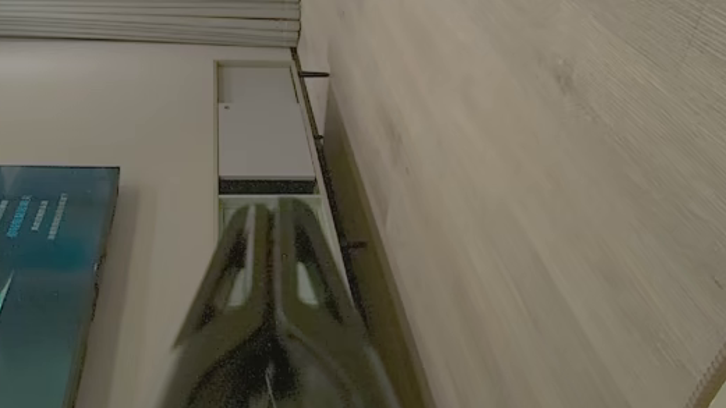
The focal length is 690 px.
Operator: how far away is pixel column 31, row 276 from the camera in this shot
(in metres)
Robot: 2.08 m
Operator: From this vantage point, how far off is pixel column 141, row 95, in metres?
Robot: 3.27 m
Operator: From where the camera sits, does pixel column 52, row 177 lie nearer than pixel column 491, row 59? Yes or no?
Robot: no
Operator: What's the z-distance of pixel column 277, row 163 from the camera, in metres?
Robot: 2.27 m
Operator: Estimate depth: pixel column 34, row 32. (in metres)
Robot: 3.70 m
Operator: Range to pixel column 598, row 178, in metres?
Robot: 0.99 m
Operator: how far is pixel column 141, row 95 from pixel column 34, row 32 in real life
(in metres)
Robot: 1.01 m
